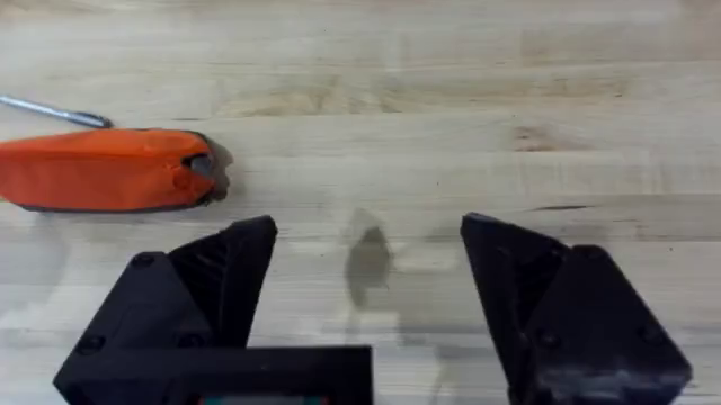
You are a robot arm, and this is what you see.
distance camera the point at [350, 109]
[1] 34.3 in [2] 17.3 in
2
distance camera the bag @ [107, 169]
[1] 10.0 in [2] 14.6 in [3] 21.3 in [4] 6.8 in
2
distance camera the point at [277, 81]
[1] 30.1 in [2] 10.6 in [3] 17.8 in [4] 6.3 in
3
distance camera the point at [144, 213]
[1] 17.4 in [2] 9.1 in
1
distance camera the point at [144, 55]
[1] 8.2 in [2] 28.1 in [3] 12.4 in [4] 18.6 in
4
distance camera the point at [92, 123]
[1] 37.5 in [2] 18.0 in
2
Along the viewing direction, how far away is the point at [265, 308]?
[1] 85.5 in [2] 16.4 in [3] 28.4 in [4] 49.3 in
2
